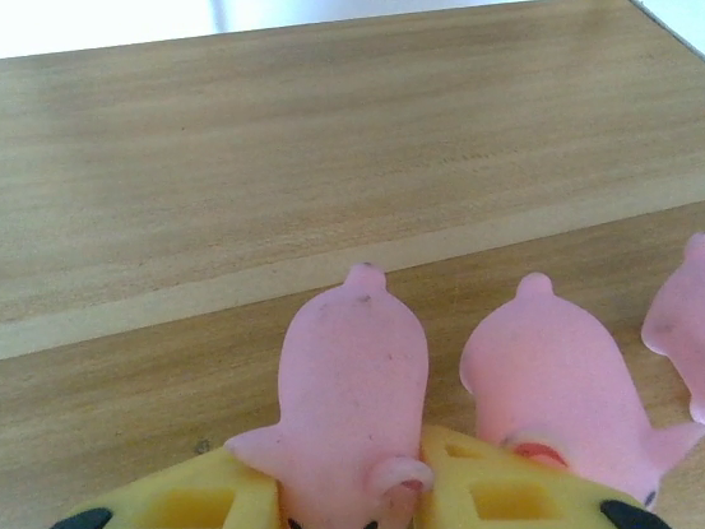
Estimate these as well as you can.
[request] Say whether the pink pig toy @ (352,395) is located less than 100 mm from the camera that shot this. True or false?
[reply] true
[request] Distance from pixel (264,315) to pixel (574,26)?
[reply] 180 mm
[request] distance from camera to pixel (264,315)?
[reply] 117 mm
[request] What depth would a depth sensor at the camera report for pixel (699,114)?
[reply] 174 mm
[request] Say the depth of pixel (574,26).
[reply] 206 mm
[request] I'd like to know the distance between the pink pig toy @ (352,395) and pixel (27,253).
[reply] 97 mm
